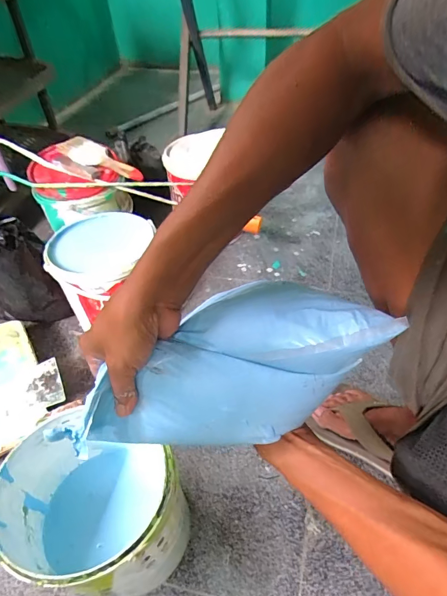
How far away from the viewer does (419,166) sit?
1.082ft

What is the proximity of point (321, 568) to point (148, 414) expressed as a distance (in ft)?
1.076

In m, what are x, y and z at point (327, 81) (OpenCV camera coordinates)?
(0.073, -0.141, 0.291)

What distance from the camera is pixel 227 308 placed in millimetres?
323

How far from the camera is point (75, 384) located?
0.641m

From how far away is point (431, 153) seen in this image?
0.324m

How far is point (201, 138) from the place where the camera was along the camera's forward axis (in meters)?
0.931

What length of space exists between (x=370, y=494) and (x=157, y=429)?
0.184m

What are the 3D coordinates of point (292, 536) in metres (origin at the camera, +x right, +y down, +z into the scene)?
(0.095, 0.329, 0.433)

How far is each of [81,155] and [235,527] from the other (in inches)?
29.82

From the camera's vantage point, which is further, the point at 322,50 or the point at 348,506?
the point at 322,50

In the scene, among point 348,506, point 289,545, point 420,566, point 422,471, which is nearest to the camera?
point 420,566

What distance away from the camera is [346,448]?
516 mm

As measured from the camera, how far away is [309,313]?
0.301m

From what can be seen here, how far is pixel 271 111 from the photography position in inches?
11.32

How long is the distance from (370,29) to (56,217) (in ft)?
2.143

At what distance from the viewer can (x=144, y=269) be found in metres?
0.275

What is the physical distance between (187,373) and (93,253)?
448 mm

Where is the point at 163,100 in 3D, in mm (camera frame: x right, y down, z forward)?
(-300, -919, 2079)

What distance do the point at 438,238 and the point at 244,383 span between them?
21.4cm

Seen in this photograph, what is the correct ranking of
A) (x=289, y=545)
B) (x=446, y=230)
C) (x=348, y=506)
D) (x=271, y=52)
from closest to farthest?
(x=348, y=506) < (x=446, y=230) < (x=289, y=545) < (x=271, y=52)

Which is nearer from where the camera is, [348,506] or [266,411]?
[348,506]
